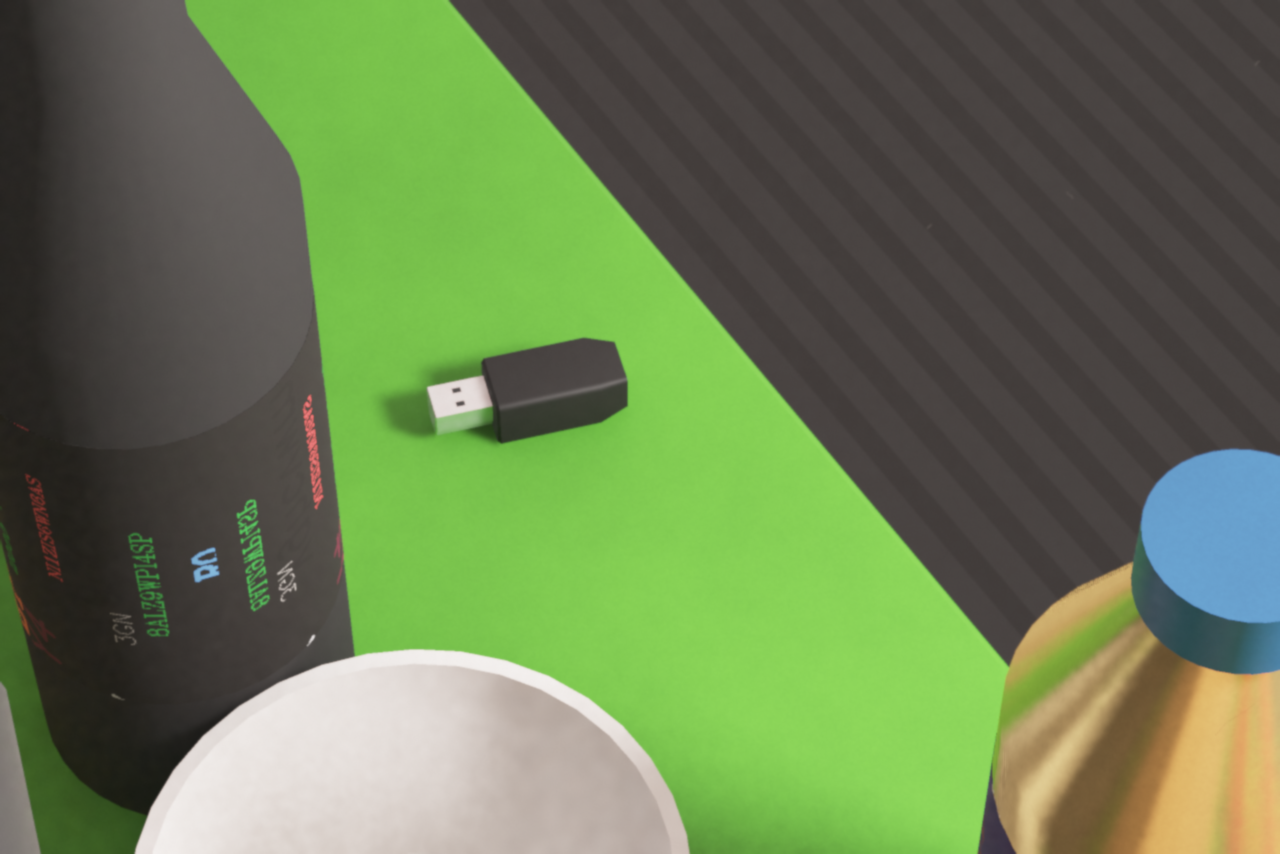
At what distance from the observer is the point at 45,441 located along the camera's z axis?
557 mm

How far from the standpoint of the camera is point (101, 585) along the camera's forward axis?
58.7cm

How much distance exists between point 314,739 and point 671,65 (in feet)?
3.922

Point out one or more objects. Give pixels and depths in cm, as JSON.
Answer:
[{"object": "plug", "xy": [535, 391], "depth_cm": 69.2}]

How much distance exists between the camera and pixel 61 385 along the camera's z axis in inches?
21.38

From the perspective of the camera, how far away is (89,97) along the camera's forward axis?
51.1 centimetres

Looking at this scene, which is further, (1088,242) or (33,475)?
(1088,242)

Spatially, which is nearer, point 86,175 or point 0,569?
point 86,175

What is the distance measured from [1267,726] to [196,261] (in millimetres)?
176

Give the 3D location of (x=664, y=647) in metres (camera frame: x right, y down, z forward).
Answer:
(0.005, 0.043, 0.670)

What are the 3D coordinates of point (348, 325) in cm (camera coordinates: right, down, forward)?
(-6.1, -2.1, 71.9)

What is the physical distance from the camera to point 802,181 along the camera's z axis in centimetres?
174.8

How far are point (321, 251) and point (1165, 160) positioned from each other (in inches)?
42.67

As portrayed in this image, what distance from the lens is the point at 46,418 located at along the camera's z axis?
1.811 ft

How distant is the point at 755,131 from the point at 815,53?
0.209 feet

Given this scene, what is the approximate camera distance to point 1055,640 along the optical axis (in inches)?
20.50

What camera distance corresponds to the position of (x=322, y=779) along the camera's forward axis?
0.633 m

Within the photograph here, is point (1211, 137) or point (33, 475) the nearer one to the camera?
point (33, 475)
